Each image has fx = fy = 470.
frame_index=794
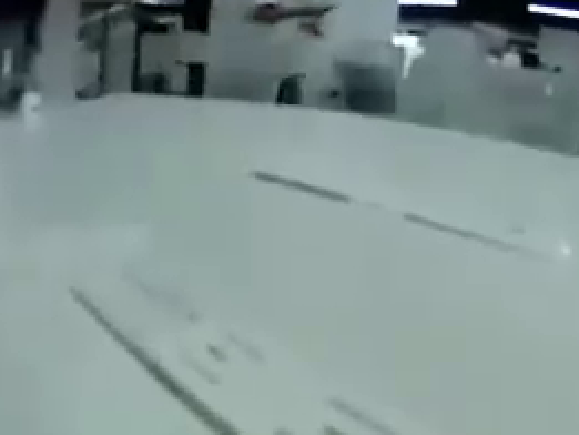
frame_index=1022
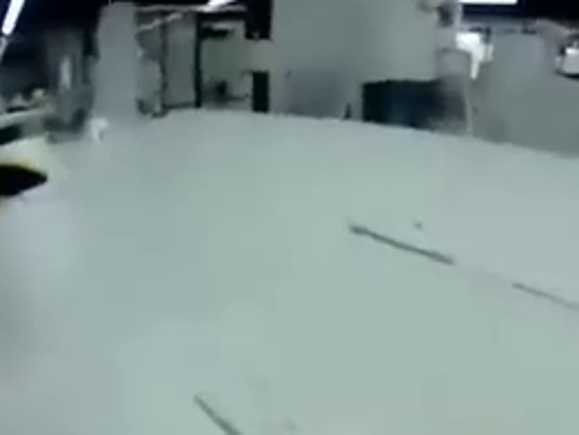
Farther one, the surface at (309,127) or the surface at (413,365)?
The surface at (309,127).
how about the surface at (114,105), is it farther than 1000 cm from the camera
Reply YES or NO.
NO.
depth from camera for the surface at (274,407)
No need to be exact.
21 cm.
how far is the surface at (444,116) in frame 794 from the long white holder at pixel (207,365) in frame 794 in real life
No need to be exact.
123 cm.
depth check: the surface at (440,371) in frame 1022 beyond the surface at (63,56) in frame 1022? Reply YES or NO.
NO.
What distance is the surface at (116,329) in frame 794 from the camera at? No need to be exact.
18 cm.
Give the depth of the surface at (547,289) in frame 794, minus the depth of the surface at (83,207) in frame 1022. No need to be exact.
-36 cm.
